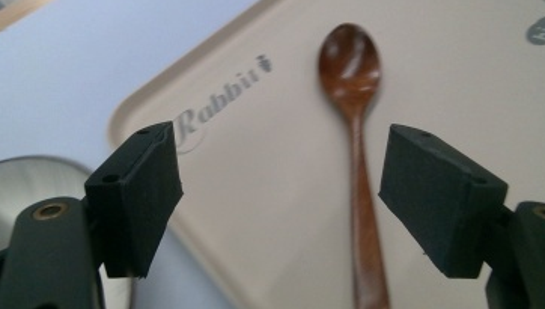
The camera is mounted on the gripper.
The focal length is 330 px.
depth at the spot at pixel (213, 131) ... 22.2 cm
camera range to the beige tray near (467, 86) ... 21.3 cm
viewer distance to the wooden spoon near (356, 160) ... 19.3 cm
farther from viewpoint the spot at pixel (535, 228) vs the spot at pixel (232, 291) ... the spot at pixel (232, 291)
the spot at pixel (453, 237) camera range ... 8.0 cm
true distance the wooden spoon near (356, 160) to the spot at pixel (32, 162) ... 19.5 cm
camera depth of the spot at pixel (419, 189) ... 9.4 cm
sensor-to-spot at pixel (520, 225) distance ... 7.0 cm
